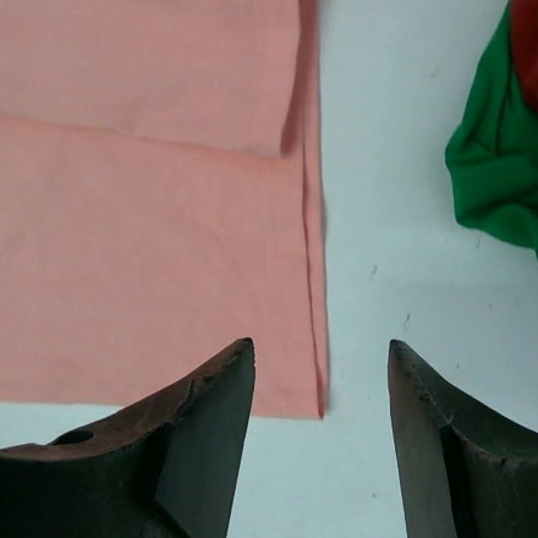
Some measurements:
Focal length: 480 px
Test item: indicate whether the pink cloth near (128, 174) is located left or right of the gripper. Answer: left
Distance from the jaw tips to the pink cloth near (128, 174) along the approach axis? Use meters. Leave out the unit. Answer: 0.149
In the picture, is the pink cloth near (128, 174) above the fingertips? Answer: yes
